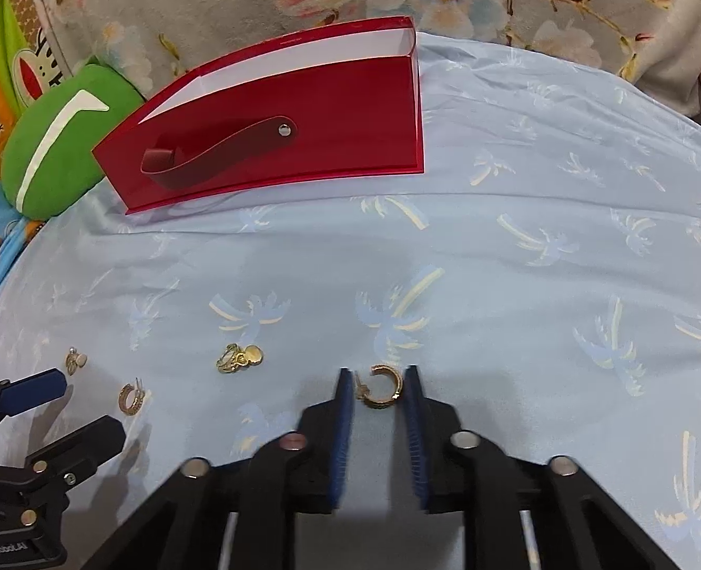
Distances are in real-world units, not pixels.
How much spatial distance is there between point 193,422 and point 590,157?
36.0 centimetres

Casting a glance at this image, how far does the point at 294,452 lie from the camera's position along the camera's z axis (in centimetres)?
7.3

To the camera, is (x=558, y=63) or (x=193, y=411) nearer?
(x=193, y=411)

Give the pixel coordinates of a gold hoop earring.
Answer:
[381, 386]

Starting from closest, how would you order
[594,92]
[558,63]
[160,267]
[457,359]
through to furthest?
[457,359]
[160,267]
[594,92]
[558,63]

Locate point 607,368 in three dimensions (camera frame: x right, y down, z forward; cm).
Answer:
(11.3, 3.6, 10.7)

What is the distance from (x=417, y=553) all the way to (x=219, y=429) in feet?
0.31

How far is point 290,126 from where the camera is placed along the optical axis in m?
0.22

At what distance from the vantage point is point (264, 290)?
0.17 metres

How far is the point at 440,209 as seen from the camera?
0.20 meters

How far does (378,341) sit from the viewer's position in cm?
14.1

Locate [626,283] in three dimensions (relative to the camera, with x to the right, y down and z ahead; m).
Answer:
(0.152, -0.003, 0.133)

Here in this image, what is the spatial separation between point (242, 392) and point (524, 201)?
0.20 metres

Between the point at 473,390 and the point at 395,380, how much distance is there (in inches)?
1.26

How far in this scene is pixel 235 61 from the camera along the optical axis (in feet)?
1.23

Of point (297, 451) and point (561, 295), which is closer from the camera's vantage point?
point (297, 451)

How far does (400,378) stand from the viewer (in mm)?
126

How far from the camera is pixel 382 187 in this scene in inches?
8.80

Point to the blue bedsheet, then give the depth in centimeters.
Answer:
(561, 198), 18.9 centimeters
